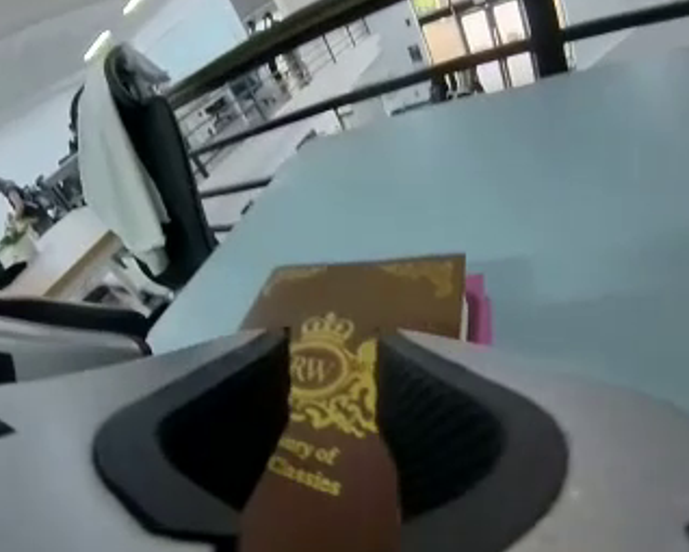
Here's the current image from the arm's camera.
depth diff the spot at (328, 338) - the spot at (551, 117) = -18.4 cm
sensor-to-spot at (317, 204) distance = 47.8 cm
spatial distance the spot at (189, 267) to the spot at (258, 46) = 58.1 cm
